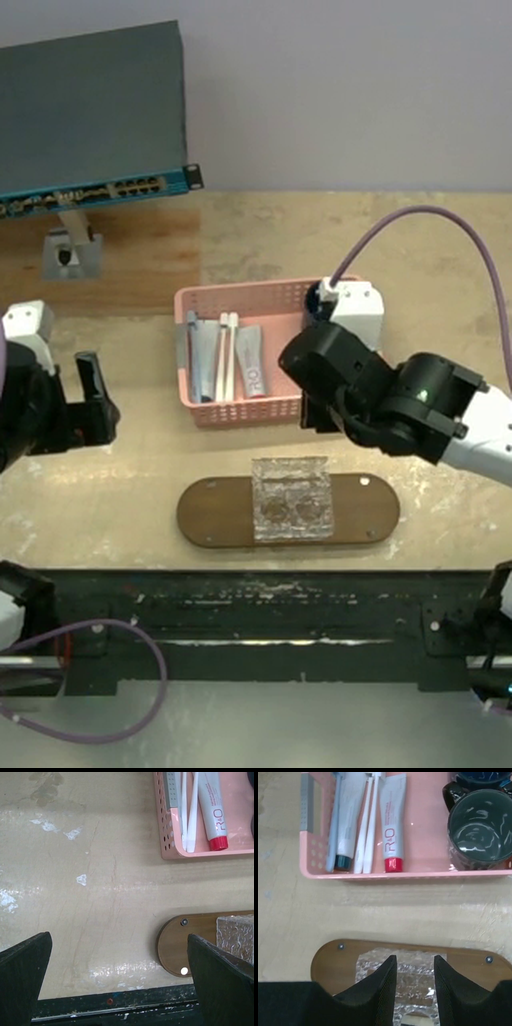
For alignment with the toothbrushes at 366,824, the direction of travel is left.
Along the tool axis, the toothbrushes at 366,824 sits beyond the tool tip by 27 cm.
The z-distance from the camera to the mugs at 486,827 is 34 cm.
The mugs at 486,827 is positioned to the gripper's right.
